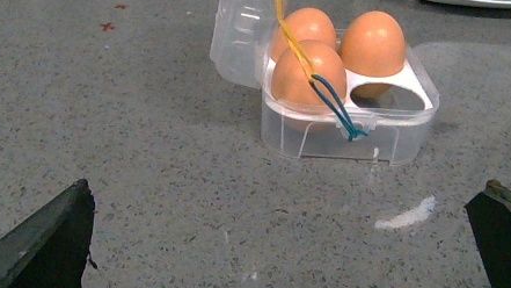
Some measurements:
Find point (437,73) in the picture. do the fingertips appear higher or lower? lower
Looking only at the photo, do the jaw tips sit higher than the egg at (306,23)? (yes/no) no
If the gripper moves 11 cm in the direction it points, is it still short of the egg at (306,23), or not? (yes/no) yes
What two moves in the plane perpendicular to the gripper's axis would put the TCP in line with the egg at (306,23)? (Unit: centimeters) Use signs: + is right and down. 3.2, 3.2
